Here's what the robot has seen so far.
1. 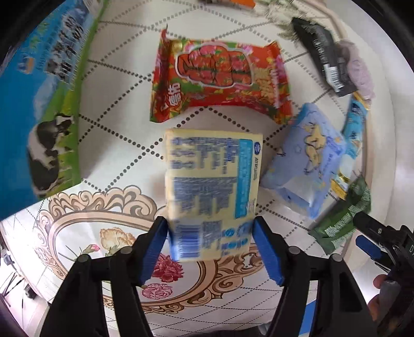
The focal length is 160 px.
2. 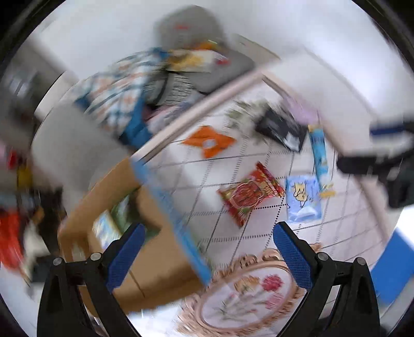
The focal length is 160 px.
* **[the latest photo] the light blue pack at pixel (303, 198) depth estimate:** 286 millimeters
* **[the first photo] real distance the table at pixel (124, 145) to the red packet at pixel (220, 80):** 87 millimeters
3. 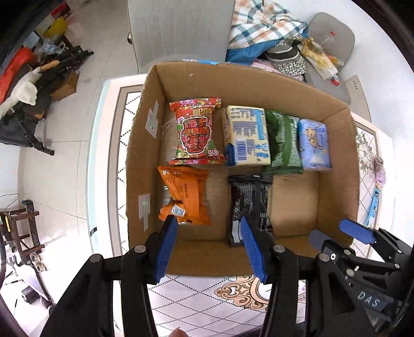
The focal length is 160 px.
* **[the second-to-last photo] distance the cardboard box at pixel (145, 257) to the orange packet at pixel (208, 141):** 296 millimeters
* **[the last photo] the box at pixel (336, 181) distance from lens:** 214 millimeters
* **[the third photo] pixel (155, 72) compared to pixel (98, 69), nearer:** pixel (155, 72)
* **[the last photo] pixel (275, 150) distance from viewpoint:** 224 millimeters
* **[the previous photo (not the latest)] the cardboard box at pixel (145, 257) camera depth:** 301 millimeters
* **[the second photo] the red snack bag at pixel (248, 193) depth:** 308 millimeters
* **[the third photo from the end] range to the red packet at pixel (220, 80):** 90 millimeters
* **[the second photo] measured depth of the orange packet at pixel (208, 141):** 349 millimeters
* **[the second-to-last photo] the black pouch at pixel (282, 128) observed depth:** 316 millimeters
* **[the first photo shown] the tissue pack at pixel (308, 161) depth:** 108 millimeters
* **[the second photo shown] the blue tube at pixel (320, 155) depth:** 290 millimeters
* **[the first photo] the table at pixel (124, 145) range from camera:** 114 millimeters
